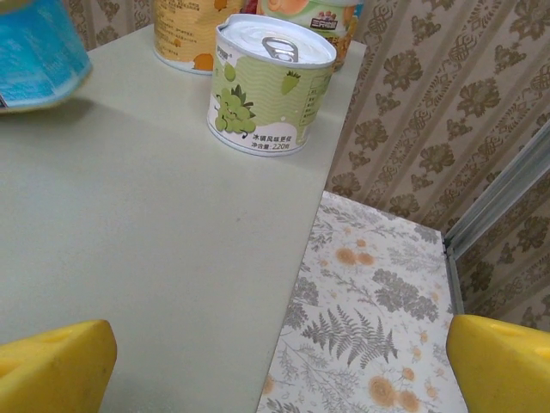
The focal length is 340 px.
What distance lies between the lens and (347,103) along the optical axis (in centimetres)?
30.3

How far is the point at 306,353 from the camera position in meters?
0.494

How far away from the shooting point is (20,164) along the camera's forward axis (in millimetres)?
166

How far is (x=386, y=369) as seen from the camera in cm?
50.5

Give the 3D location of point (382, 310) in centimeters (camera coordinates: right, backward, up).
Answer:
(18.3, -58.0, -18.0)

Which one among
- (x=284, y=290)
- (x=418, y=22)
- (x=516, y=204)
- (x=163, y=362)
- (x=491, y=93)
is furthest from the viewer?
(x=516, y=204)

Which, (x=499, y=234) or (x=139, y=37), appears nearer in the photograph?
(x=139, y=37)

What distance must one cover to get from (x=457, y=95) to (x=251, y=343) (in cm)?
61.7

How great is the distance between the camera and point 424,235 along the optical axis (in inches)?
29.24

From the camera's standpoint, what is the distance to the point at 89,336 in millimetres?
82

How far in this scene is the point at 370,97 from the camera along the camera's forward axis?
630mm

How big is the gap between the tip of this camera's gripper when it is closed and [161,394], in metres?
0.051

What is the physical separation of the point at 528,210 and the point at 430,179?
0.182 meters

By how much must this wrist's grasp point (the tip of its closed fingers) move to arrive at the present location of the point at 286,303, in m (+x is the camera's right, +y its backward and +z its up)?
(0.003, -0.053, -0.007)

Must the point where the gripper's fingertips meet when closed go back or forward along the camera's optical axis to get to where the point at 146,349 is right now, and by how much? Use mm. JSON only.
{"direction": "forward", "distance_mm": 26}

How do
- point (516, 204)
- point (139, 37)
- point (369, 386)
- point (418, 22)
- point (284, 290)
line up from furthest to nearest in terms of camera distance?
point (516, 204) > point (418, 22) > point (369, 386) > point (139, 37) > point (284, 290)

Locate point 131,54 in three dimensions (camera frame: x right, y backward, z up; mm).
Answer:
(-121, -274, 125)

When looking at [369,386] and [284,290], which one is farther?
[369,386]

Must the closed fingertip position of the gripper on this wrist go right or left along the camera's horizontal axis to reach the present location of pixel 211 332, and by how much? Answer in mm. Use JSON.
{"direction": "left", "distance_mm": 27}

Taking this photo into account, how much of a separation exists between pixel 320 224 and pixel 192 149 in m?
0.511

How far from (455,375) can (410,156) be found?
65.1 cm

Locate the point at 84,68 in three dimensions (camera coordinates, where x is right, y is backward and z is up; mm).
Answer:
(-105, -182, 75)

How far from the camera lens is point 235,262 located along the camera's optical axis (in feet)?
0.509

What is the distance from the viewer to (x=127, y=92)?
9.23 inches

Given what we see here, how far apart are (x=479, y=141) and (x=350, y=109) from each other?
9.89 inches

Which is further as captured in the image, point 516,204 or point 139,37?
point 516,204

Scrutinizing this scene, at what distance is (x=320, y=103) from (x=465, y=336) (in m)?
0.168
